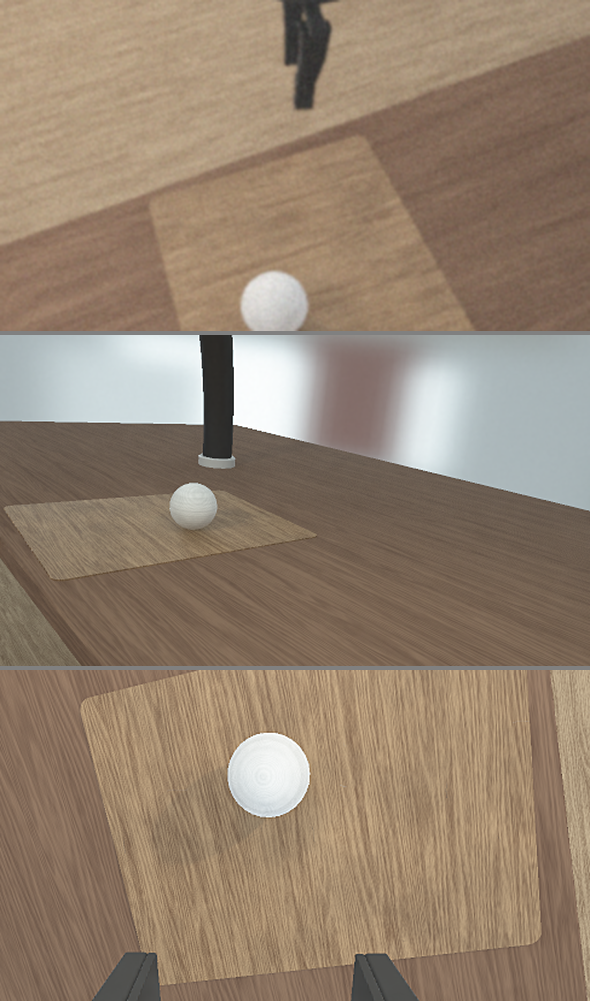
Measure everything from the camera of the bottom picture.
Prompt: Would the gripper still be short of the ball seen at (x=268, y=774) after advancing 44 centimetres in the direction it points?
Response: No

